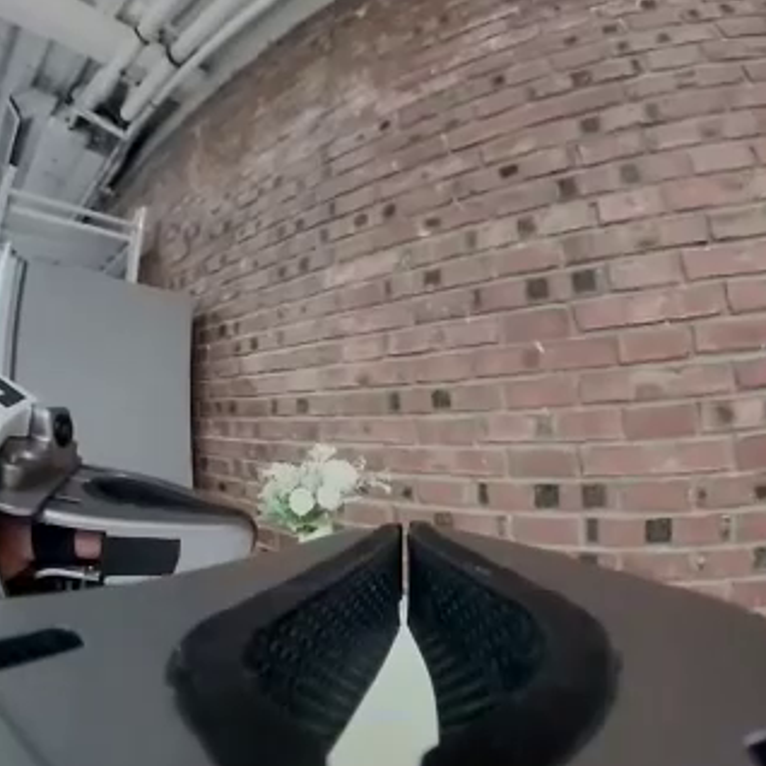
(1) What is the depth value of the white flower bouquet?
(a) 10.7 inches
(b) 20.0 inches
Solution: b
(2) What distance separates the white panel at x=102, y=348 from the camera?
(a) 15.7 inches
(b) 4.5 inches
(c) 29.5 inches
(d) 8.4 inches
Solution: c
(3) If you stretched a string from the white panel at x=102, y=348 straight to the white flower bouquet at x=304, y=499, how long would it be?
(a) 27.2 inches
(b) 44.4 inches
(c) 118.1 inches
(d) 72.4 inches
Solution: a
